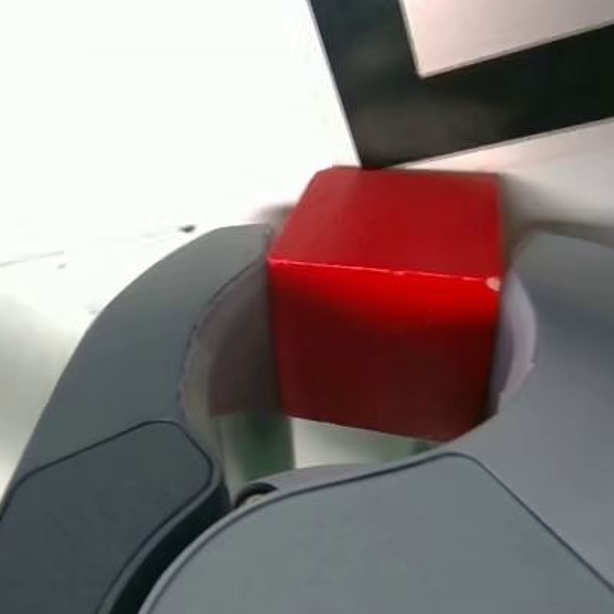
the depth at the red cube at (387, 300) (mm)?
I'd estimate 107 mm.
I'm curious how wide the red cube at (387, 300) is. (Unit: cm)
Around 4.2 cm across.
